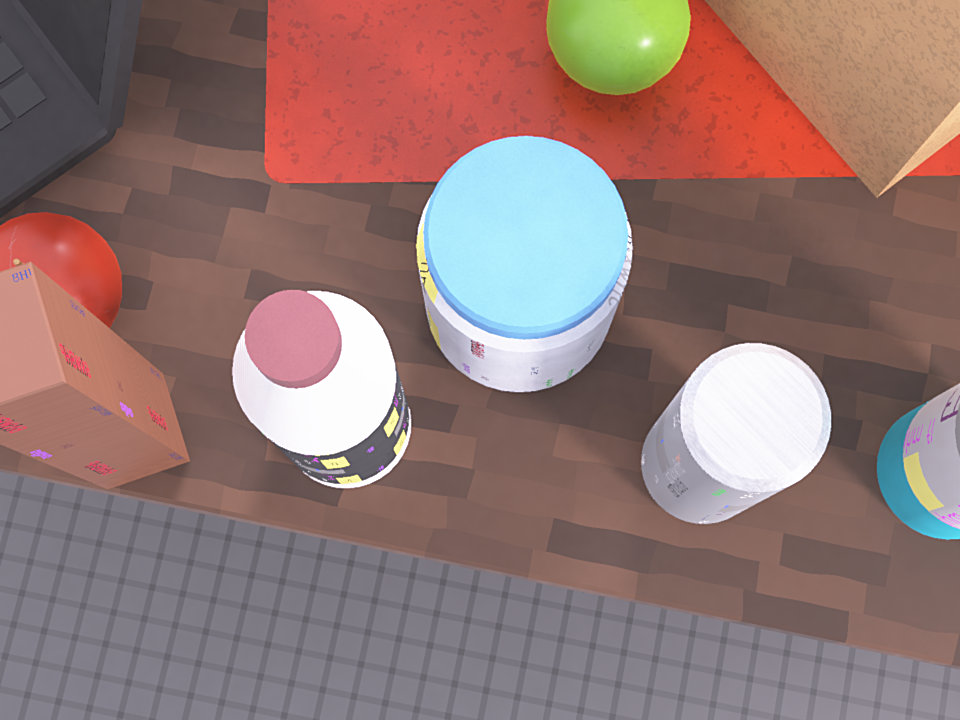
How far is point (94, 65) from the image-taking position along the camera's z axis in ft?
2.005

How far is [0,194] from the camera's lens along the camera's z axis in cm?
63.1

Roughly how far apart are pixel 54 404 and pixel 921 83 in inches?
13.61

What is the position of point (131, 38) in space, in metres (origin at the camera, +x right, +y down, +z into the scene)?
(-0.146, -0.135, 0.584)

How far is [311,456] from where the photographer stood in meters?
0.514

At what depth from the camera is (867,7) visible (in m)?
0.541

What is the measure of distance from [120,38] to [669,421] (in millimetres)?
276

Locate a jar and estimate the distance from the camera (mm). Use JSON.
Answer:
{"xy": [523, 262], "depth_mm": 521}

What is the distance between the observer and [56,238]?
0.582m

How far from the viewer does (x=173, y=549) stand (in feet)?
3.996

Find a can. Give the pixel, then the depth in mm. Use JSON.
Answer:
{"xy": [736, 434], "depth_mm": 484}

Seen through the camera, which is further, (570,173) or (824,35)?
(824,35)

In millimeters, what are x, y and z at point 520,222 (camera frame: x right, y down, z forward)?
(15, -52, 524)

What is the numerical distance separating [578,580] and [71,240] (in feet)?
0.853

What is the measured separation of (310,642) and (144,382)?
0.672 m

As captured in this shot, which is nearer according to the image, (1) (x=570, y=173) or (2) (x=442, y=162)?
(1) (x=570, y=173)

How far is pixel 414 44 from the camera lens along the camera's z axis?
657mm

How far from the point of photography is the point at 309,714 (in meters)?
1.189

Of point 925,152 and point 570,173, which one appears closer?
point 570,173
